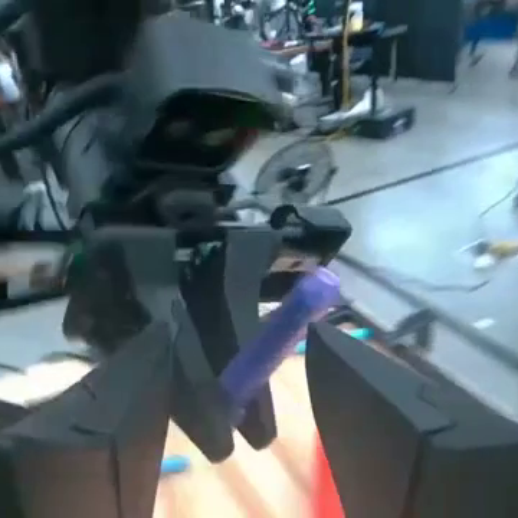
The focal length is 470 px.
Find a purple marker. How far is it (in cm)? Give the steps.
Location: (311, 297)
Edge pixels: (263, 323), (293, 349)
Span in pixels = √((293 - 263)² + (349 - 323)²) = 40 px
Physical span ≈ 1.1 cm
Distance from the camera = focal length × physical span / span in pixels = 470 × 1.1 / 40 = 12.9 cm
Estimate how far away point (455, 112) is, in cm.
486.4
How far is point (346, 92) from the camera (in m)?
4.799
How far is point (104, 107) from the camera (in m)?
0.205
